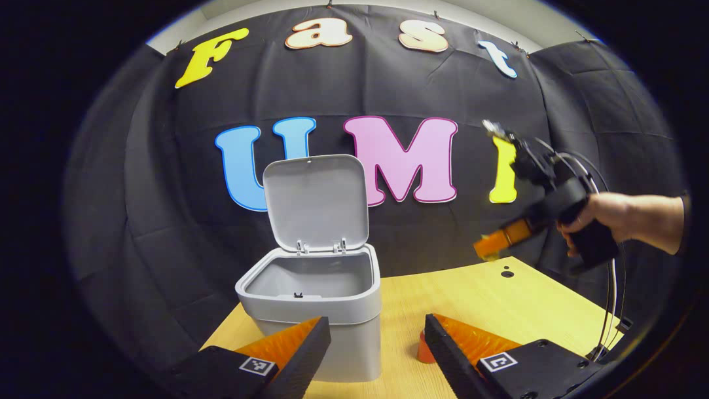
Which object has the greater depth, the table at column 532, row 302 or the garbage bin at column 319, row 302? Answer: the table
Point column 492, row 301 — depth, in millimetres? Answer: 480 millimetres
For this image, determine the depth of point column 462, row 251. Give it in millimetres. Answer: 712 millimetres
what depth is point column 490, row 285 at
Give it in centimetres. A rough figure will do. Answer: 57 centimetres
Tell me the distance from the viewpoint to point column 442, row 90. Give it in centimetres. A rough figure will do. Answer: 55 centimetres
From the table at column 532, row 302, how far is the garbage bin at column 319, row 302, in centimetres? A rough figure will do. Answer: 69 centimetres
